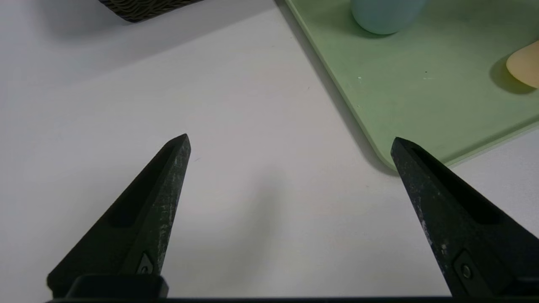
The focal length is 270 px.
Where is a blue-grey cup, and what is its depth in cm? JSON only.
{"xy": [382, 16], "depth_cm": 24.5}
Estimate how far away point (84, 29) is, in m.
0.297
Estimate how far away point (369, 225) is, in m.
0.216
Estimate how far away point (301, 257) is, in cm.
21.0
